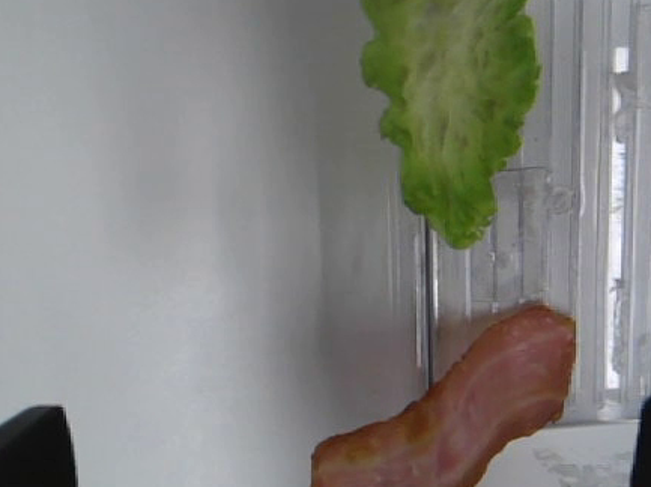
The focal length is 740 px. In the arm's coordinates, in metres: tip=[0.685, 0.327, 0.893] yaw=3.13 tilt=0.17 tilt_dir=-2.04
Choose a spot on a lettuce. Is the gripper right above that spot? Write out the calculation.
Lettuce: at (451, 51)
Going straight down, the gripper lands at: (313, 253)
Error right in the picture ≈ 0.041 m
Error up in the picture ≈ 0.071 m
Picture right, in the arm's axes = (cos(yaw), sin(yaw)) = (cos(3.13), sin(3.13)) = (-1.000, 0.012)
Picture up, in the arm's axes = (-sin(yaw), cos(yaw)) = (-0.012, -1.000)
Move = error right × picture right + error up × picture up = 0.041 × (-1.000, 0.012) + 0.071 × (-0.012, -1.000) = (-0.042, -0.071) m
New position = tip + move = (0.685, 0.327) + (-0.042, -0.071) = (0.643, 0.256) m
Distance to move = √((-0.042)² + (-0.071)²) = 0.082 m
Lined up (within 0.02 m)? 0.082 ≥ 0.02, so no
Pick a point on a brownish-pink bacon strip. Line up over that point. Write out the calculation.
Brownish-pink bacon strip: at (388, 478)
Going straight down, the gripper lands at: (313, 253)
Error right in the picture ≈ 0.021 m
Error up in the picture ≈ -0.057 m
Picture right, in the arm's axes = (cos(yaw), sin(yaw)) = (cos(3.13), sin(3.13)) = (-1.000, 0.012)
Picture up, in the arm's axes = (-sin(yaw), cos(yaw)) = (-0.012, -1.000)
Move = error right × picture right + error up × picture up = 0.021 × (-1.000, 0.012) + (-0.057) × (-0.012, -1.000) = (-0.020, 0.057) m
New position = tip + move = (0.685, 0.327) + (-0.020, 0.057) = (0.665, 0.384) m
Distance to move = √((-0.020)² + 0.057²) = 0.060 m
Lined up before moving (within 0.02 m)? 0.060 ≥ 0.02, so no
